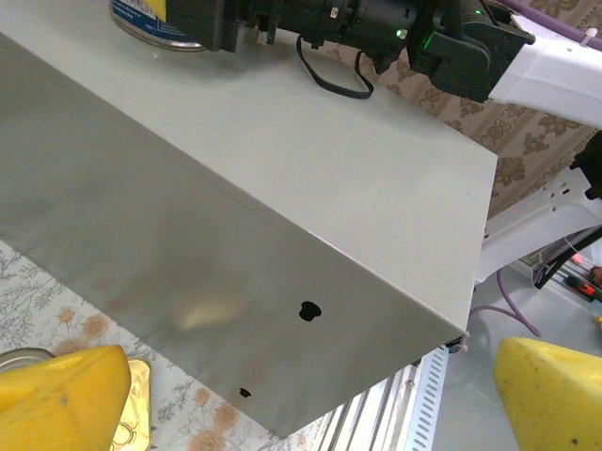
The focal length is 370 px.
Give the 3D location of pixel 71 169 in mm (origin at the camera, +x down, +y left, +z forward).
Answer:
(-43, 178, 278)

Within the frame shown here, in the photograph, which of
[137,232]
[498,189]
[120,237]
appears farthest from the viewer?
[498,189]

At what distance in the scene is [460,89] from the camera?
0.973 ft

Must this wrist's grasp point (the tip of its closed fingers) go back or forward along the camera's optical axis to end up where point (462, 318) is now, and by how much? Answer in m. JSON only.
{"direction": "forward", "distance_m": 0.106}

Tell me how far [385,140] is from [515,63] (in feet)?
0.390

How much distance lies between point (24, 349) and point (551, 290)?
0.931 metres

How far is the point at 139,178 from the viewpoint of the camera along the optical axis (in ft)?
0.799

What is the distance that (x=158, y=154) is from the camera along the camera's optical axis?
0.721 ft

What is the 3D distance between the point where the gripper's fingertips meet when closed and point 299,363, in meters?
0.219

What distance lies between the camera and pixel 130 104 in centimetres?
21.9

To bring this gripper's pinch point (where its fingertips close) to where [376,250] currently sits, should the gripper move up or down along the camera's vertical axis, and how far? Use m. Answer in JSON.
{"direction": "up", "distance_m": 0.020}

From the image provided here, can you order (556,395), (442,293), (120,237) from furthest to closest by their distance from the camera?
1. (120,237)
2. (442,293)
3. (556,395)

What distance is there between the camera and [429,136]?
312 mm

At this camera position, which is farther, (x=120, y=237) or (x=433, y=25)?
(x=120, y=237)

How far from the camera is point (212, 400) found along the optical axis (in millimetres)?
452

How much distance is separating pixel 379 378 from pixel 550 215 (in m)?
0.309

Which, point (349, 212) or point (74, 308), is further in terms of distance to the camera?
point (74, 308)

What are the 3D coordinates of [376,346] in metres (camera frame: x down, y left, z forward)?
(0.078, -0.047, 0.237)

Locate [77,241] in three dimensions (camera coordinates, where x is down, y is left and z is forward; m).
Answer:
(0.015, 0.224, 0.359)

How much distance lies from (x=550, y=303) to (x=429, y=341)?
73.0 centimetres

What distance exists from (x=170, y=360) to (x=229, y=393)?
9.0cm

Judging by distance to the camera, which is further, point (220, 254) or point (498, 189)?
point (498, 189)

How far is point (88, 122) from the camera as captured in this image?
0.763 feet

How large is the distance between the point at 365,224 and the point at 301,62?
179mm

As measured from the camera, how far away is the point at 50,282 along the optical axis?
1.555ft

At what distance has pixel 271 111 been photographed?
0.262 meters

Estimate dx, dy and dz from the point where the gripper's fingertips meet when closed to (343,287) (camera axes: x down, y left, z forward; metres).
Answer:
(0.002, -0.022, 0.122)
